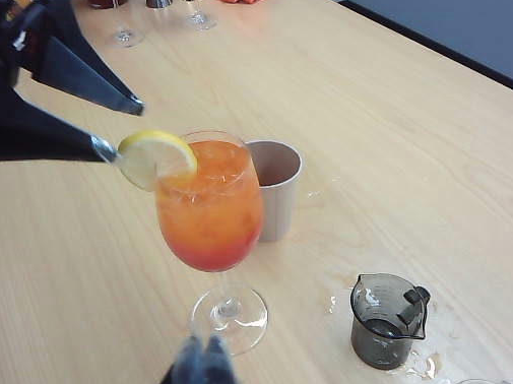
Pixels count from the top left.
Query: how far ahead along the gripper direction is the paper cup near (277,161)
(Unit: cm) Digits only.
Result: 36.5
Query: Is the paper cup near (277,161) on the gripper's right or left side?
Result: right
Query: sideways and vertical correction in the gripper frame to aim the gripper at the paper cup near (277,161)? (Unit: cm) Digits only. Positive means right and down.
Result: [3.3, 17.5]
